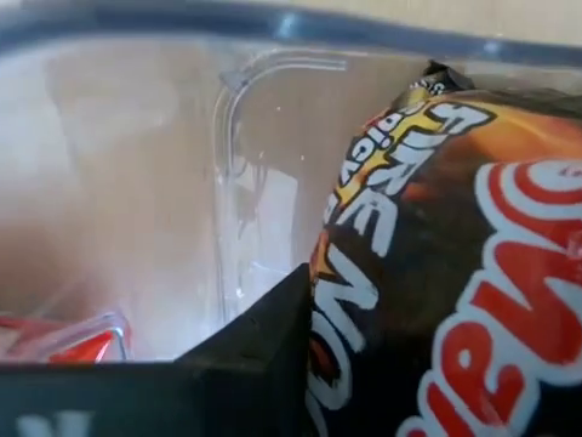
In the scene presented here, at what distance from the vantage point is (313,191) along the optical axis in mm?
138

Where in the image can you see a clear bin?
[232, 145]

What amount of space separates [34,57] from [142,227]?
60 mm

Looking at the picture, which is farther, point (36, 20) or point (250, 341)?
point (36, 20)

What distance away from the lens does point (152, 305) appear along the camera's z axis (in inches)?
6.37

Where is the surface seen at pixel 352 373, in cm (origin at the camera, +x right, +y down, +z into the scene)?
(1.1, 2.7, 6.9)

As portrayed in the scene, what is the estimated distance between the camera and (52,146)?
133 mm

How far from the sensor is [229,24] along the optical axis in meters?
0.115

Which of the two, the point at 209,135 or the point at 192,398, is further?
the point at 209,135

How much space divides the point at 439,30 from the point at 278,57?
4.9 cm

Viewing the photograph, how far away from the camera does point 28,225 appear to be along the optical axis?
0.478 ft

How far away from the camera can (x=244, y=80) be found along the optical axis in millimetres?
122

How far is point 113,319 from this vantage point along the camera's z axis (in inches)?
6.51

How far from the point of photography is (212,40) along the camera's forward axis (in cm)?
11.7

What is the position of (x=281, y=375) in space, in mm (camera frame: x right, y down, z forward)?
(-1, 25, 63)

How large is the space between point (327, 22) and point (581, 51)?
80mm

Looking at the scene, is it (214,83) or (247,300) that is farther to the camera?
(247,300)

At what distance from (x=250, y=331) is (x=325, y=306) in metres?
0.016
